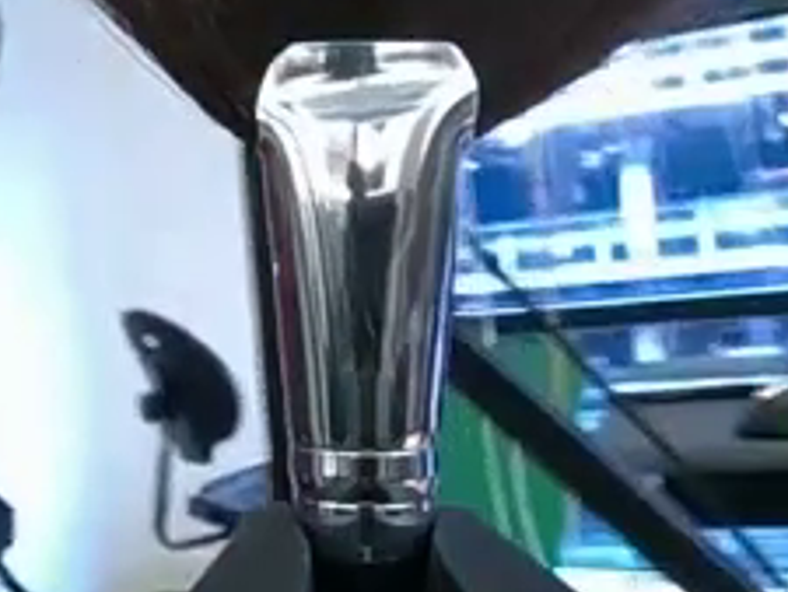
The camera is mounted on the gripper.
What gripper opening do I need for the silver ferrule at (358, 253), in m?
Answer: Approximately 0.015 m.
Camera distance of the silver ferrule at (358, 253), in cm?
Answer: That's 9.1 cm.
